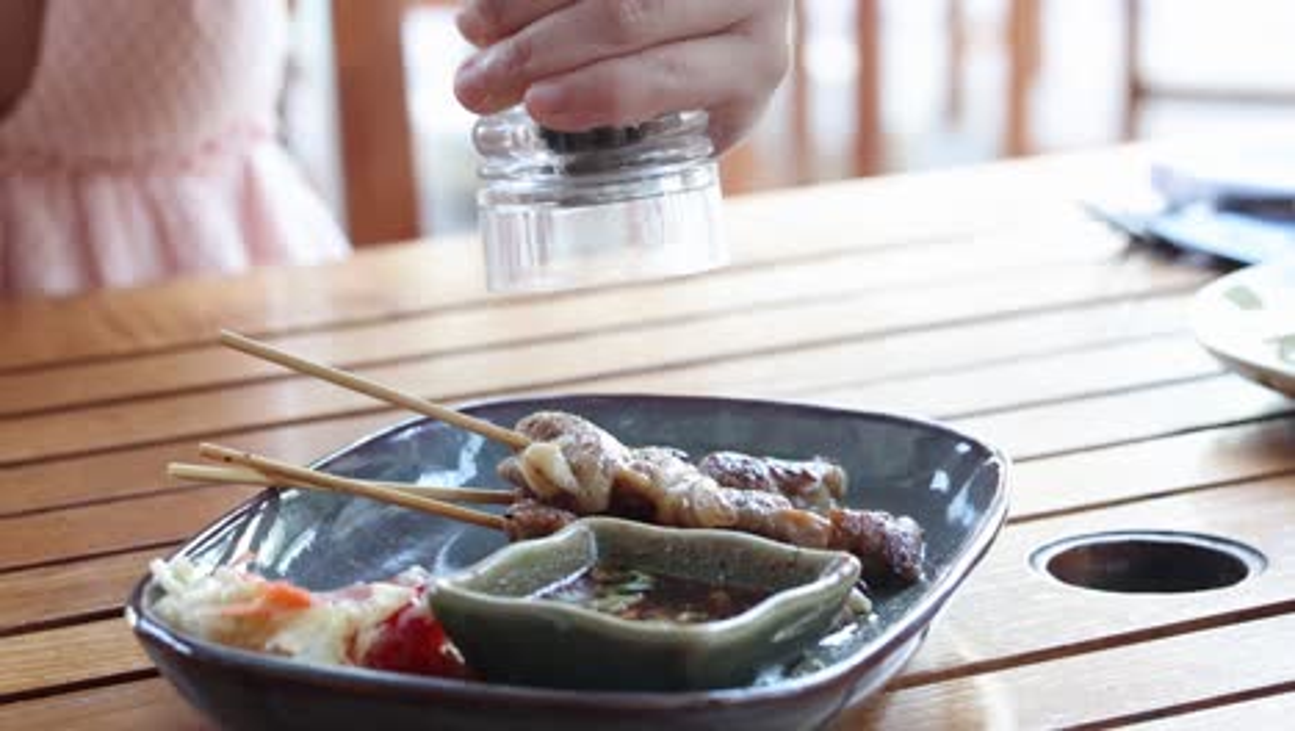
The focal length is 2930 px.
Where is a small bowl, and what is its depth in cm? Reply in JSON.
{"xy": [637, 646], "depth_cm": 60.0}
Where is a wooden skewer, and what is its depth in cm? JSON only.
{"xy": [394, 397], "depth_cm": 73.4}
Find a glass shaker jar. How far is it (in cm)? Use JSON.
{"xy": [596, 203], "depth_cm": 84.2}
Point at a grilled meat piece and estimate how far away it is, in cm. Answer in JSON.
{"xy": [695, 497], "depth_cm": 69.8}
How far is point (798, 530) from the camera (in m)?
0.69
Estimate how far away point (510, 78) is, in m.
0.85
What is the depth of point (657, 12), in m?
0.89
